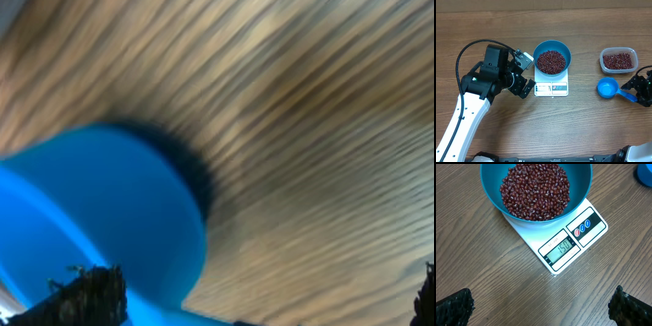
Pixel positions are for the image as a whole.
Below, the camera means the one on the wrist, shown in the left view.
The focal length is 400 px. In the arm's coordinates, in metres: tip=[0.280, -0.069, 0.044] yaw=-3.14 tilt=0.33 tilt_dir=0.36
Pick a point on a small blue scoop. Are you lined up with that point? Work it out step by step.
Small blue scoop: pixel (83, 219)
Going straight down, the gripper lands at: (324, 166)
Gap right in the image ≈ -0.064 m
Gap up in the image ≈ -0.003 m
Image right, in the arm's axes = (cos(yaw), sin(yaw)) = (cos(-3.14), sin(-3.14)) = (-1.000, -0.002)
Image up, in the arm's axes = (-sin(yaw), cos(yaw)) = (0.002, -1.000)
Move = gap right × image right + gap up × image up = -0.064 × (-1.000, -0.002) + (-0.003) × (0.002, -1.000) = (0.064, 0.003) m
New position = tip + move = (0.280, -0.069) + (0.064, 0.003) = (0.344, -0.066) m
Distance to move = √(0.064² + 0.003²) = 0.064 m
Lined up (within 0.02 m)? 0.064 ≥ 0.02, so no
